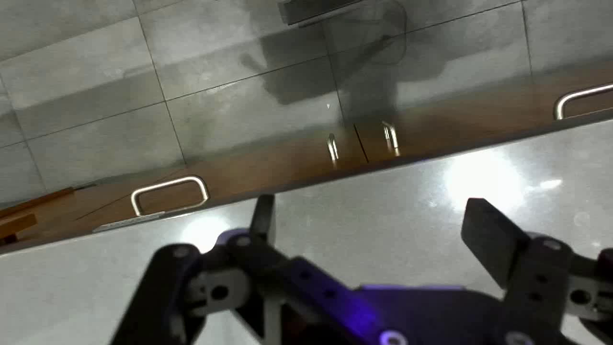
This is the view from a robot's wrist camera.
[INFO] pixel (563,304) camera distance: 8.3 cm
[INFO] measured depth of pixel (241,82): 114.7 cm
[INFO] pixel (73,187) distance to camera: 129.7 cm
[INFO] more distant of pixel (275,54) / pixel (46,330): pixel (275,54)
